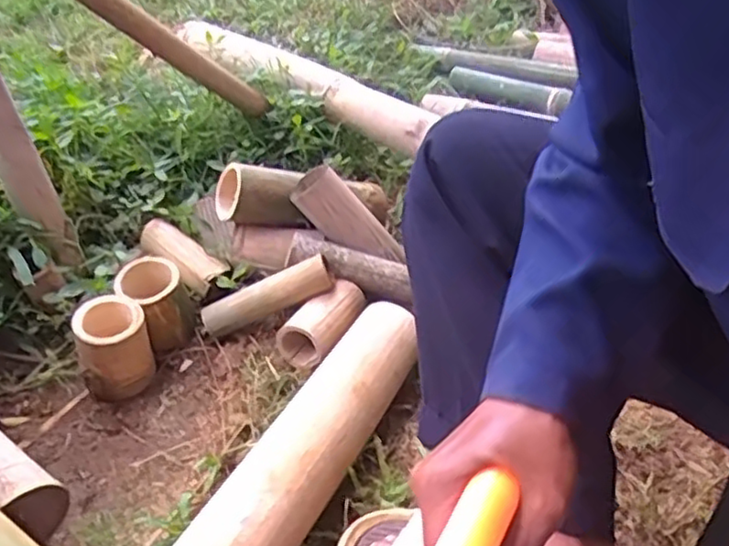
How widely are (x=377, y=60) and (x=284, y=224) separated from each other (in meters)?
0.516

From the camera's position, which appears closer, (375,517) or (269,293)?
(375,517)

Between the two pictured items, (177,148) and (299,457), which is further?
(177,148)

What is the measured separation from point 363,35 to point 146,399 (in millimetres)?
840

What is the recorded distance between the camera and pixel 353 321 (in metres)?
0.829

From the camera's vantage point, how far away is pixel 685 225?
305mm

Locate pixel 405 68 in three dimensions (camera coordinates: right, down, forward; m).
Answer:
(0.078, -0.392, 1.287)

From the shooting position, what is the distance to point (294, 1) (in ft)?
4.645

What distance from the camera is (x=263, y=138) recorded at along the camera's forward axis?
3.506 feet

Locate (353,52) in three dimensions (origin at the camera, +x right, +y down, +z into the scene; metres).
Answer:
(-0.022, -0.414, 1.264)

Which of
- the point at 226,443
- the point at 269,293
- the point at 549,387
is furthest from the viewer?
the point at 269,293

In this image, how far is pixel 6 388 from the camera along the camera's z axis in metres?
0.824

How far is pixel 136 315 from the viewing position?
784 mm

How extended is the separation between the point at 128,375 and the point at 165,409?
5.8 cm

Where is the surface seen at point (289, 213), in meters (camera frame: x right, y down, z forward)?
(-0.102, -0.081, 0.917)

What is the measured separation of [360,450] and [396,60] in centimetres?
85.1

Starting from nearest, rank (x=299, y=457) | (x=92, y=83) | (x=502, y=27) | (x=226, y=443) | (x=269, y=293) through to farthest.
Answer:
(x=299, y=457) → (x=226, y=443) → (x=269, y=293) → (x=92, y=83) → (x=502, y=27)

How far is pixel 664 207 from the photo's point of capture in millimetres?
316

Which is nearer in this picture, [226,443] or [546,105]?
[226,443]

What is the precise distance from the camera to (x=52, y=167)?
0.900 metres

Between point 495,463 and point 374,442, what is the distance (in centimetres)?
36.2

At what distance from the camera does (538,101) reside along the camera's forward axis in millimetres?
1222

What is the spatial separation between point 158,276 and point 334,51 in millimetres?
626
